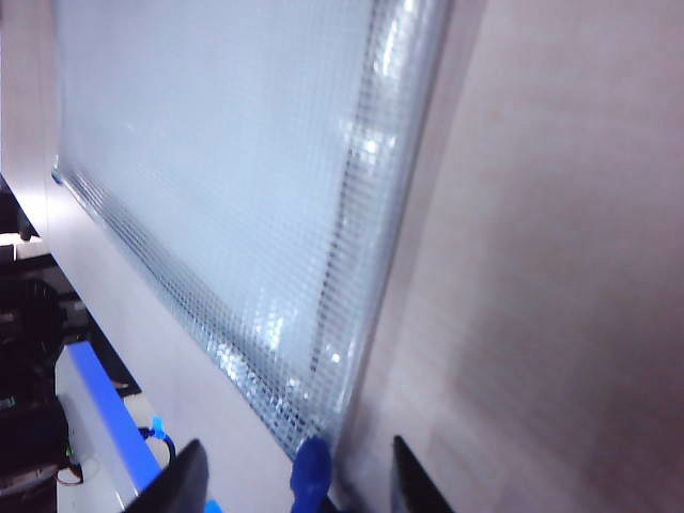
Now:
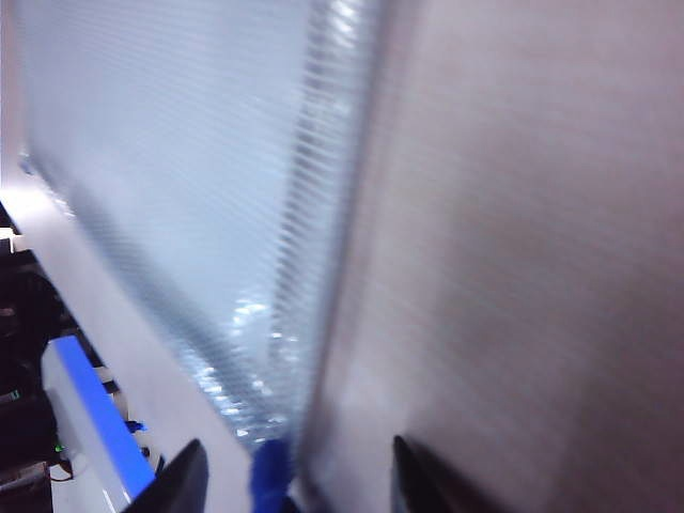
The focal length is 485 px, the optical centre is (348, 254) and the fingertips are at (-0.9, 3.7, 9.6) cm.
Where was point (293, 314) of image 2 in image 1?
[336, 323]
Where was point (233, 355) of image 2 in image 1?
[272, 360]
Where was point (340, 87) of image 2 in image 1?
[388, 125]
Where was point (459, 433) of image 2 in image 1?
[492, 434]
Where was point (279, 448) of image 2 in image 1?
[322, 447]
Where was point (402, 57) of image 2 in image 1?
[446, 100]
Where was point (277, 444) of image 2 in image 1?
[319, 443]
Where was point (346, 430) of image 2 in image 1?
[382, 431]
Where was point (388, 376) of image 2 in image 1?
[426, 382]
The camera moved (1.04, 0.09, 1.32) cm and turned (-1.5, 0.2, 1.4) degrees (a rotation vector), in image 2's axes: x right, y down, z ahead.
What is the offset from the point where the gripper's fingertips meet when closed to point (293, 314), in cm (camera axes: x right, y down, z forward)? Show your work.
In image 1: (336, 323)
Lens distortion: small
Without the rotation = (336, 323) rotated by (1.5, -0.2, -1.4) degrees = (336, 310)
Shift in x = 336 − 293 = 43 px
Pixels from centre = 336 − 348 = -12 px
Depth = (focal length × move right − pixels from centre × move ahead) ÷ shift = (485 × 1.04 − (-12) × 1.32) ÷ 43 = (504.4 − (-15.84)) ÷ 43 = 520.24 ÷ 43 = 12.1 cm
Right of the camera = (x − centre x) × depth ÷ focal length = (293 − 348) × 12.1 ÷ 485 = -1.4 cm
Down from the camera = (y − centre y) × depth ÷ focal length = (314 − 254) × 12.1 ÷ 485 = 1.5 cm
From the fingertips = (right, down, depth) − fingertips = (-1.4, 1.5, 12.1) − (-0.9, 3.7, 9.6) = (-0.5, -2.2, 2.5) cm
Between the fingers? no
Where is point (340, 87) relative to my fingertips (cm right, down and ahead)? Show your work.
In image 1: (388, 125)
Lens distortion: small
Without the rotation = (388, 125) rotated by (1.5, -0.2, -1.4) degrees = (383, 110)
Shift in x = 383 − 340 = 43 px
Pixels from centre = 383 − 348 = 35 px
Depth = (focal length × move right − pixels from centre × move ahead) ÷ shift = (485 × 1.04 − 35 × 1.32) ÷ 43 = (504.4 − 46.2) ÷ 43 = 458.2 ÷ 43 = 10.7 cm
Right of the camera = (x − centre x) × depth ÷ focal length = (340 − 348) × 10.7 ÷ 485 = -0.2 cm
Down from the camera = (y − centre y) × depth ÷ focal length = (87 − 254) × 10.7 ÷ 485 = -3.7 cm
From the fingertips = (right, down, depth) − fingertips = (-0.2, -3.7, 10.7) − (-0.9, 3.7, 9.6) = (0.7, -7.4, 1.1) cm
Between the fingers? no
